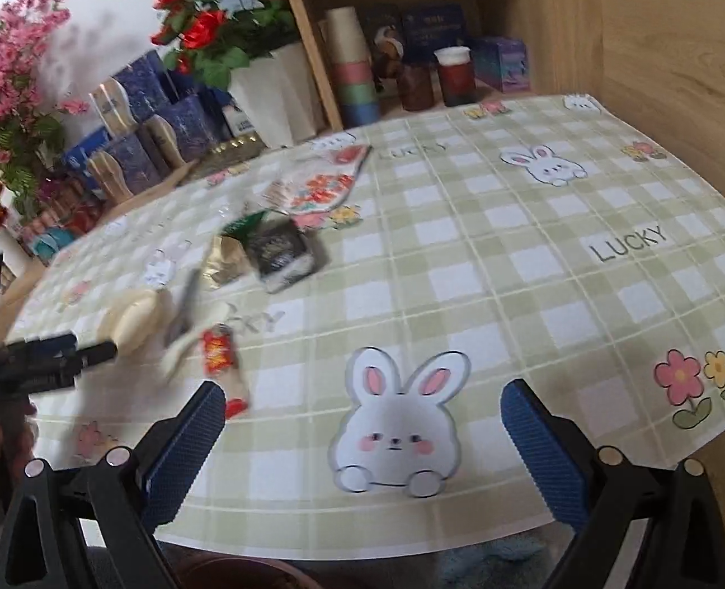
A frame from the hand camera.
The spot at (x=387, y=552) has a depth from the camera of 13.4 cm.
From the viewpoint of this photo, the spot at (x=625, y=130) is 35.4 cm away.
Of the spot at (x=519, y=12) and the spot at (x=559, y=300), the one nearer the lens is the spot at (x=559, y=300).
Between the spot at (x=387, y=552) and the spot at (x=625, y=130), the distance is 57.1 cm.
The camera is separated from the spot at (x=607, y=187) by 27.6 cm.
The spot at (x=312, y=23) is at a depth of 41.8 cm.
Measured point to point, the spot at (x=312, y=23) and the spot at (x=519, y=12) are 41.5 cm apart.
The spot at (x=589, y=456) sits 6.3 cm from the camera.
